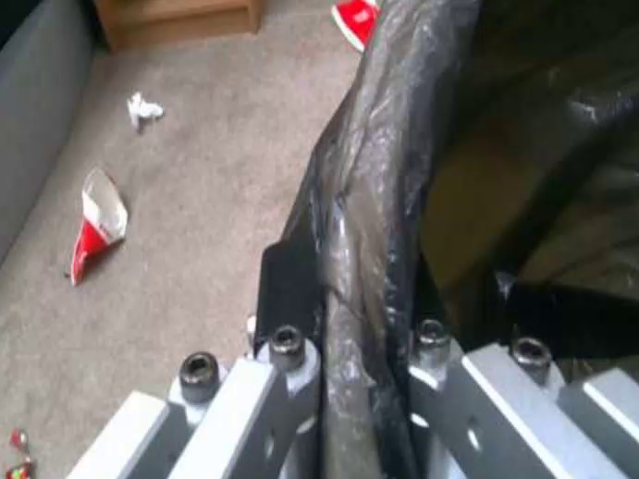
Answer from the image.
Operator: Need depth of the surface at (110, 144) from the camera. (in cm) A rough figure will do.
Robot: approximately 97cm
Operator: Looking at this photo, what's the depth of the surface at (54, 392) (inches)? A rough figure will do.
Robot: approximately 26in
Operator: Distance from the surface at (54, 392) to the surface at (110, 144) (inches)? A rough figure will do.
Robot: approximately 18in
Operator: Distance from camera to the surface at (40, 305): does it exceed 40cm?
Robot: yes
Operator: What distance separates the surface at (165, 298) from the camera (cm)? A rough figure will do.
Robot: approximately 72cm
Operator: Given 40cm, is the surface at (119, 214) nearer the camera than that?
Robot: no
